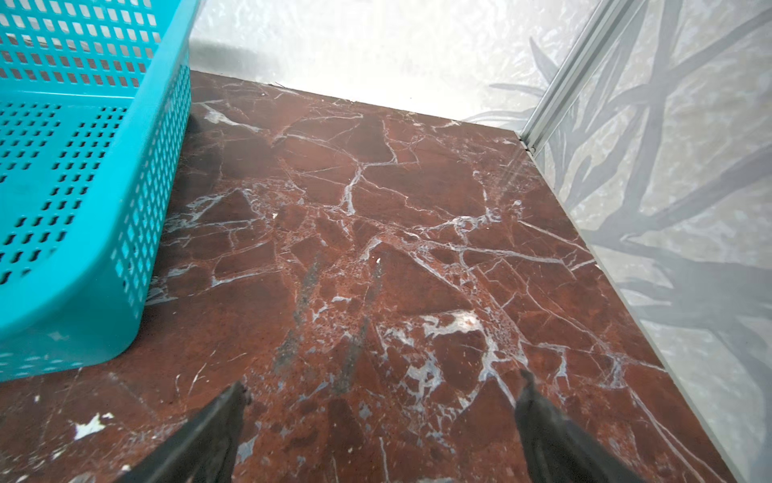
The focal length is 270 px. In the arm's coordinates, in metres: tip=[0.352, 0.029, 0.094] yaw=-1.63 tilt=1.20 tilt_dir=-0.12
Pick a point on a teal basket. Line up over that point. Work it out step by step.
Teal basket: pixel (95, 74)
Where the gripper would land: (349, 440)
Gap right in the picture ≈ -0.283 m
Gap up in the picture ≈ 0.287 m
Picture right, in the arm's axes = (cos(yaw), sin(yaw)) = (cos(-1.63), sin(-1.63)) = (-0.059, -0.998)
Picture up, in the arm's axes = (-sin(yaw), cos(yaw)) = (0.998, -0.059)
Move = gap right * picture right + gap up * picture up = -0.283 * (-0.059, -0.998) + 0.287 * (0.998, -0.059) = (0.303, 0.266) m
Target = tip + move = (0.352, 0.029) + (0.303, 0.266) = (0.655, 0.295) m
Distance to move = sqrt(0.303^2 + 0.266^2) = 0.403 m
Lined up before moving (within 0.02 m)? 0.403 >= 0.02, so no
